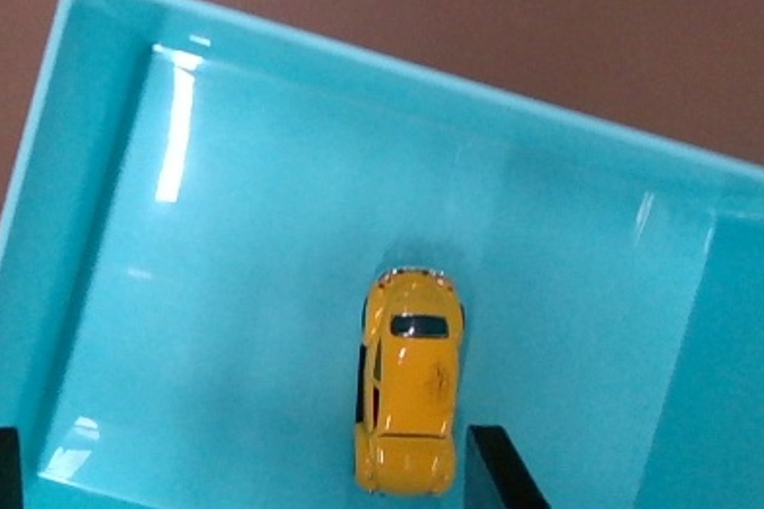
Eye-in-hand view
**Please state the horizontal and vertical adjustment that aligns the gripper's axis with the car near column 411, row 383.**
right 6.0 centimeters and down 4.7 centimeters

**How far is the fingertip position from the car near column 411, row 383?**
17.0 centimeters

